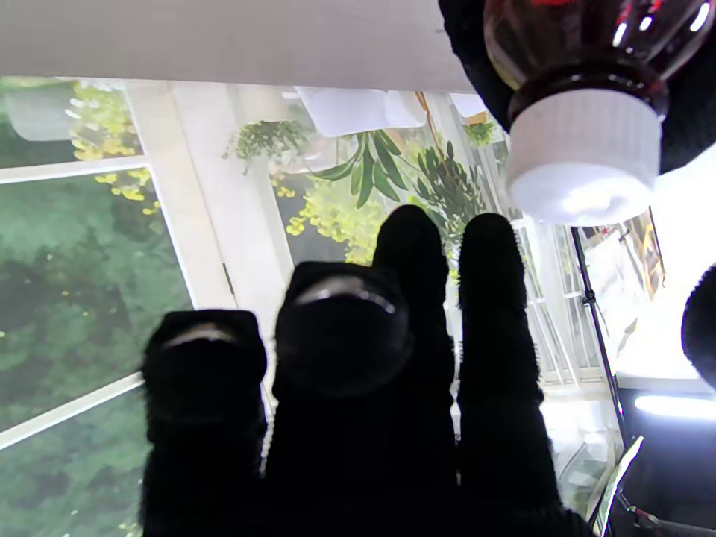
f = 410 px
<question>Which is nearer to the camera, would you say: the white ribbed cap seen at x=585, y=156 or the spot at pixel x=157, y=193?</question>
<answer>The white ribbed cap seen at x=585, y=156 sits closer.</answer>
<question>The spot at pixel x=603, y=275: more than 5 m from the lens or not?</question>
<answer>No.</answer>
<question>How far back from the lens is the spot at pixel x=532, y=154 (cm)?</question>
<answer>Estimated at 8 cm.</answer>
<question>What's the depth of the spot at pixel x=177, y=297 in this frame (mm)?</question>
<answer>448 mm, roughly.</answer>
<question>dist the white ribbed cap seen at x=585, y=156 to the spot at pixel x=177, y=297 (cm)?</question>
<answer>~44 cm</answer>
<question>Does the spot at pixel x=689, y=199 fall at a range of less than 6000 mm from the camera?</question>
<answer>Yes.</answer>
